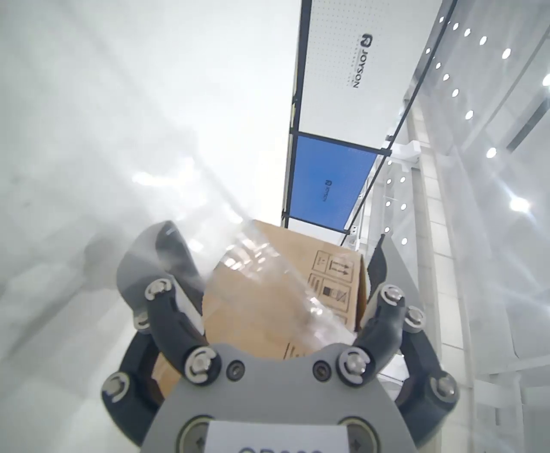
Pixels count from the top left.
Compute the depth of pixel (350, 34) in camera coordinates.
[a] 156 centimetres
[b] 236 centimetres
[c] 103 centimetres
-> a
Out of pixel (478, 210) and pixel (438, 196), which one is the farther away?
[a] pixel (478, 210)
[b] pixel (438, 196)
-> b
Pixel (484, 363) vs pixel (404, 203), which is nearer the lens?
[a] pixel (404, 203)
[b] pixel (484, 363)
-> b
